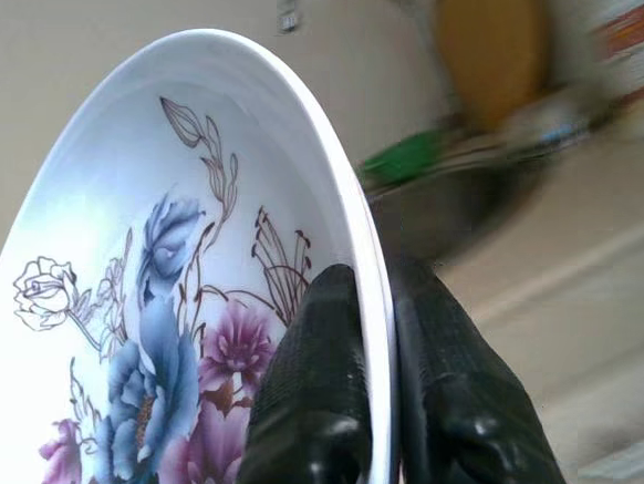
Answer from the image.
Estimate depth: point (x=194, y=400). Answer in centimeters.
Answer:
13.0 cm
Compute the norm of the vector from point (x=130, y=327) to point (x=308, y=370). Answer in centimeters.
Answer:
12.3 cm
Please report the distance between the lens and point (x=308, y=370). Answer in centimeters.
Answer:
6.1 cm
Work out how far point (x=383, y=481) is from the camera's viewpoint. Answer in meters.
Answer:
0.062 m
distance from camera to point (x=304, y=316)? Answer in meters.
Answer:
0.071 m
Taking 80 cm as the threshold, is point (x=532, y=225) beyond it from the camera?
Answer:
No
